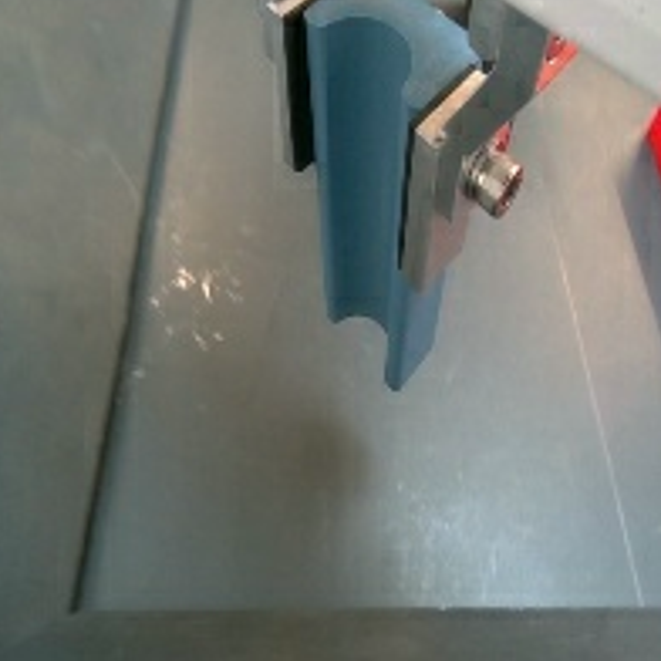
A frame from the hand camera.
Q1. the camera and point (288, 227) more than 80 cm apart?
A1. No.

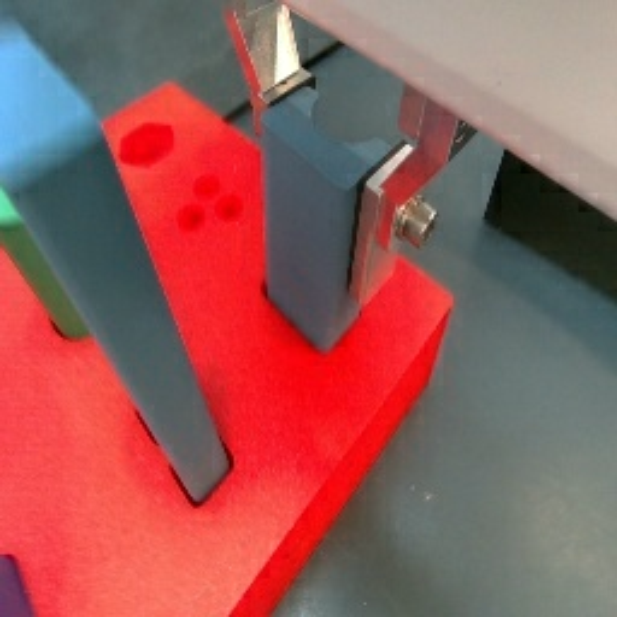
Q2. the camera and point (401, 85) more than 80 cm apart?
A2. No.

